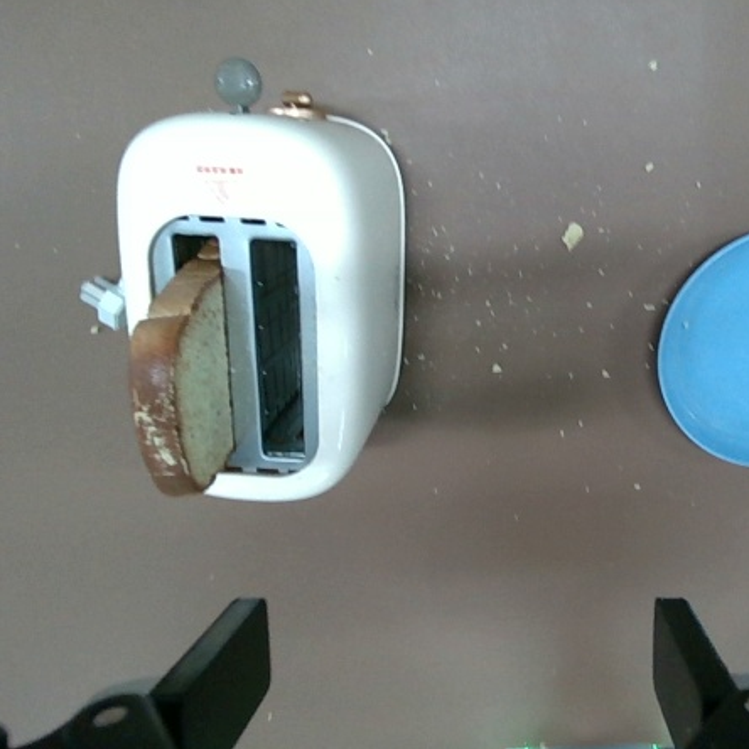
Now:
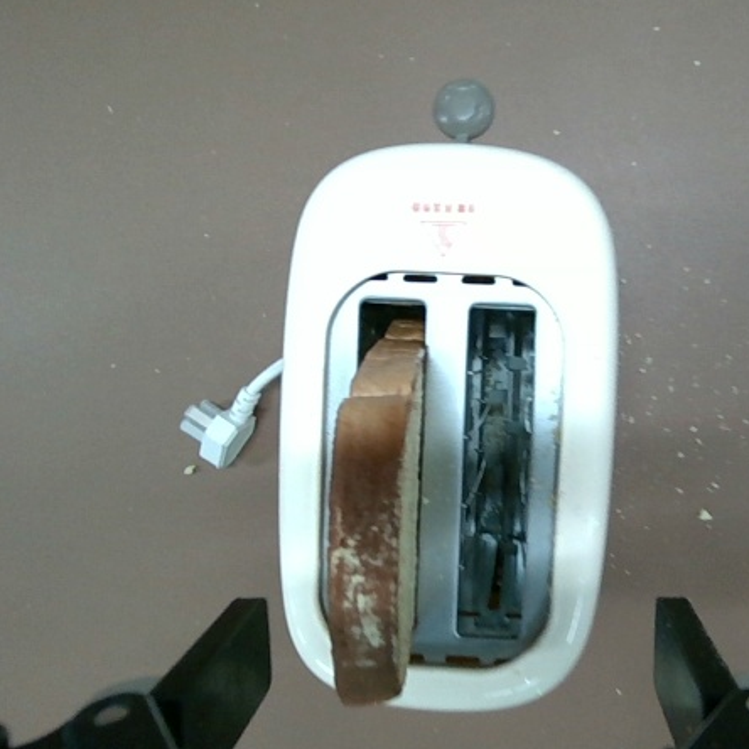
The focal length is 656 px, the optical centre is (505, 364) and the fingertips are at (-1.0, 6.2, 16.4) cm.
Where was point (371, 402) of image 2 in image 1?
[155, 323]
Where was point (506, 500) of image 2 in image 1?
[293, 369]
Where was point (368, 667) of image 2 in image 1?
[170, 476]
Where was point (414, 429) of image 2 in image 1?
[205, 330]
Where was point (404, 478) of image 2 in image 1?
[179, 369]
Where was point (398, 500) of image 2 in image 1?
[173, 384]
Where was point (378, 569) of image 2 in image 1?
[163, 423]
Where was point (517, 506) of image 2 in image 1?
[298, 374]
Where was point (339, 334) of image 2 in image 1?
[159, 258]
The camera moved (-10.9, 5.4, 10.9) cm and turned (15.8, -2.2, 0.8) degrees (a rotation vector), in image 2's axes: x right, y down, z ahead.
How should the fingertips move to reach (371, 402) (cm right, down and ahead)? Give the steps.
In image 1: (155, 323)
Lens distortion: small
Corrected for the turn = (155, 323) rotated by (-15.8, 2.2, -0.8) degrees = (180, 510)
Shift in x = 180 - 371 = -191 px
Pixels from centre = 180 - 505 = -325 px
Depth = (focal length · move right - pixels from centre · move ahead) / shift = (656 · (-10.9) - (-325) · 10.9) / (-191) = (-7150.4 - (-3542.5)) / (-191) = -3607.9 / (-191) = 18.9 cm
Right of the camera = (x - centre x) · depth / focal length = (371 - 505) · 18.9 / 656 = -3.9 cm
Down from the camera = (y - centre y) · depth / focal length = (402 - 364) · 18.9 / 656 = 1.1 cm
Offset = (right, down, depth) - fingertips = (-3.9, 1.1, 18.9) - (-1.0, 6.2, 16.4) = (-2.9, -5.1, 2.5) cm
Would closing now pinch that exact spot? no
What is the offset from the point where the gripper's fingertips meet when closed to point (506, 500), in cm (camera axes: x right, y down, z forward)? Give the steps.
In image 1: (293, 369)
Lens distortion: small
Corrected for the turn = (293, 369) rotated by (-15.8, 2.2, -0.8) degrees = (314, 557)
Shift in x = 314 - 506 = -192 px
Pixels from centre = 314 - 505 = -191 px
Depth = (focal length · move right - pixels from centre · move ahead) / shift = (656 · (-10.9) - (-191) · 10.9) / (-192) = (-7150.4 - (-2081.9)) / (-192) = -5068.5 / (-192) = 26.4 cm
Right of the camera = (x - centre x) · depth / focal length = (506 - 505) · 26.4 / 656 = 0.0 cm
Down from the camera = (y - centre y) · depth / focal length = (500 - 364) · 26.4 / 656 = 5.5 cm
Offset = (right, down, depth) - fingertips = (0.0, 5.5, 26.4) - (-1.0, 6.2, 16.4) = (1.0, -0.7, 10.0) cm
Would closing now pinch that exact spot? no
